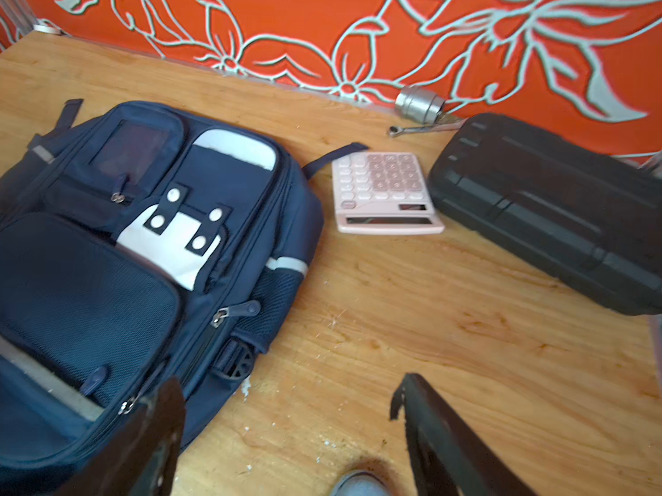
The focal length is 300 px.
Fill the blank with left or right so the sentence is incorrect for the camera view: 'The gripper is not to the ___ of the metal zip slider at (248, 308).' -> right
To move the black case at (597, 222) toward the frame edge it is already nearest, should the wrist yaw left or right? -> left
